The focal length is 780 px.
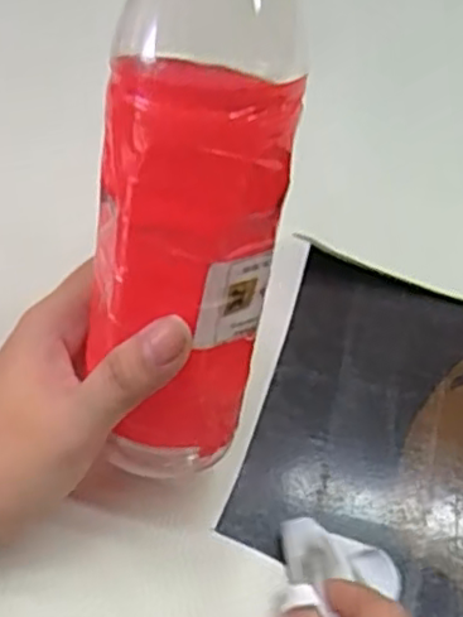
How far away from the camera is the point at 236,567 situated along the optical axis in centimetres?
32.0

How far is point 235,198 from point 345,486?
16.1 cm

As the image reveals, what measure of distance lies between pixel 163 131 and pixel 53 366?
10.6 cm

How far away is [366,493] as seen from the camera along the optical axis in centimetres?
34.7

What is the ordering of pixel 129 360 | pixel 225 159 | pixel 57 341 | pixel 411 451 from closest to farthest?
pixel 225 159
pixel 129 360
pixel 57 341
pixel 411 451

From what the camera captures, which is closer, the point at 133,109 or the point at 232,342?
the point at 133,109

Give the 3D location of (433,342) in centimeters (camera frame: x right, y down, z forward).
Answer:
(9.6, 1.8, 39.0)

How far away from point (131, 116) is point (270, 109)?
0.04 metres

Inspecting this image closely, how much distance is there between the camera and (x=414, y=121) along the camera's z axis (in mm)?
1044

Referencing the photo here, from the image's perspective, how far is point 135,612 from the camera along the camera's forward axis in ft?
1.01

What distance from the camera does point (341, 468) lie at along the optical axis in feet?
1.16

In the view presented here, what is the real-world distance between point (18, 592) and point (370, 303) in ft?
0.72

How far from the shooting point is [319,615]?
0.30 metres

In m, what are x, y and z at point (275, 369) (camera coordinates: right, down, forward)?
(0.020, 0.029, 0.375)

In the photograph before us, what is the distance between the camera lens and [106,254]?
0.27 m

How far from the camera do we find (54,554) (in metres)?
0.32

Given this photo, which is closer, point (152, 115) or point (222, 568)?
point (152, 115)

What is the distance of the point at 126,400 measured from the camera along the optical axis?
10.37 inches

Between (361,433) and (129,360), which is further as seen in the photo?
(361,433)

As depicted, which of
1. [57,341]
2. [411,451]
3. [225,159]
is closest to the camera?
[225,159]

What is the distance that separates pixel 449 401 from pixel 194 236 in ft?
0.60

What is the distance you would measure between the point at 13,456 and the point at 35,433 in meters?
0.01

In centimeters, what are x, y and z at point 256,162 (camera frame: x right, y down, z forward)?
(0.7, -4.3, 24.3)
